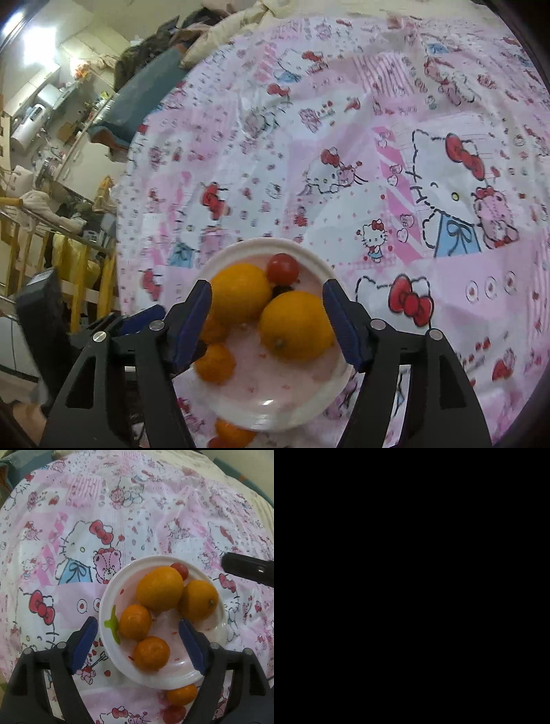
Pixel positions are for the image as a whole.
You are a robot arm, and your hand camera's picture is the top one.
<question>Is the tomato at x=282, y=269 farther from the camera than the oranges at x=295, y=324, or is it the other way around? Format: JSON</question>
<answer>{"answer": "tomato"}</answer>
